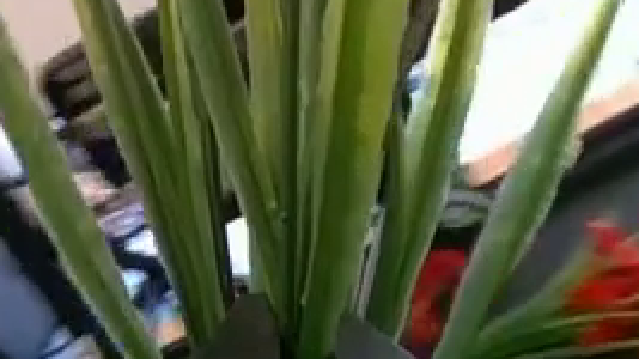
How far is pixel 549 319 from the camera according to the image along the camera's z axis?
613mm

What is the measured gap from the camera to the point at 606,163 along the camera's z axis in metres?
0.805

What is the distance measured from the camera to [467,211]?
81.0 centimetres

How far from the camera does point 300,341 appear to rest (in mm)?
90

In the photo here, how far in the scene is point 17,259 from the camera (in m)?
0.772

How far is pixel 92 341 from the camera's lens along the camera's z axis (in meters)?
0.813

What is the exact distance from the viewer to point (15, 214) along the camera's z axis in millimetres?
758
